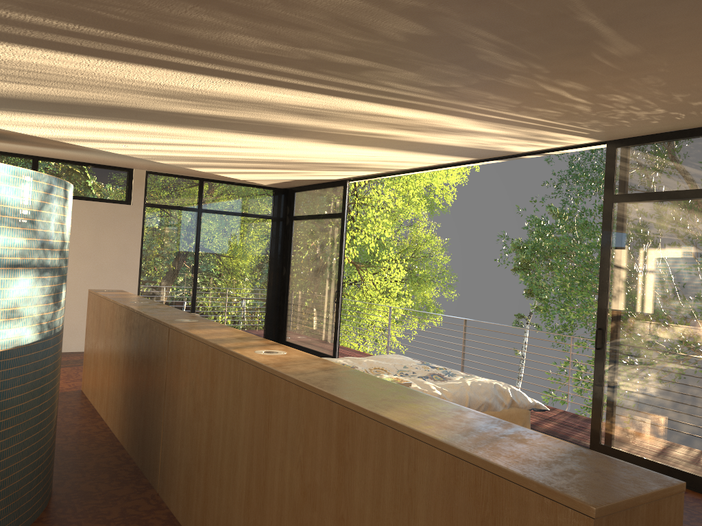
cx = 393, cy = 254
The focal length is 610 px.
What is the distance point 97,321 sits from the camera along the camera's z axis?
5.35 metres

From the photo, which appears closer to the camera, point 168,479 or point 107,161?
point 168,479

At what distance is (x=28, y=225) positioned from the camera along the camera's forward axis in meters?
2.80

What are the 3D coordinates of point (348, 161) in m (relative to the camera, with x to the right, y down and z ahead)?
(-0.39, -0.80, 5.25)

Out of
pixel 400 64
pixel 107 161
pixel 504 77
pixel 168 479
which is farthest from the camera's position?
pixel 107 161

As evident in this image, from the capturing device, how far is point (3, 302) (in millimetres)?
2669

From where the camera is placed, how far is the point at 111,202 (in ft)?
26.8

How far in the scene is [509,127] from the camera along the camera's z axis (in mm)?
3489

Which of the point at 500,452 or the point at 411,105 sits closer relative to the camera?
the point at 500,452

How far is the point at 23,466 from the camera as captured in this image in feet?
9.45

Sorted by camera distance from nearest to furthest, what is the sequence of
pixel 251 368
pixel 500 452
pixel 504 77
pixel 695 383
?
pixel 500 452 → pixel 504 77 → pixel 251 368 → pixel 695 383

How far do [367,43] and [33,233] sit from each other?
212cm

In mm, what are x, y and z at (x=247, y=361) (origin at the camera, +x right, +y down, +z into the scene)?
(-606, 448, 2508)

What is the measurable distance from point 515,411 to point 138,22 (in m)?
3.54

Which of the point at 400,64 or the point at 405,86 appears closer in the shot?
the point at 400,64

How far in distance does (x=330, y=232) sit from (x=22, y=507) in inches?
228

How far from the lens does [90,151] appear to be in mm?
3817

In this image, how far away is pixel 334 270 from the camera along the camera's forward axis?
8.25m

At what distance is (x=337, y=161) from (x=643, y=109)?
8.87 feet

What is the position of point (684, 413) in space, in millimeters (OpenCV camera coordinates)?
(2001, 1097, 4166)

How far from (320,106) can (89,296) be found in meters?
4.37

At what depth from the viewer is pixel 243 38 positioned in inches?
56.6

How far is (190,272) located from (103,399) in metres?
4.03
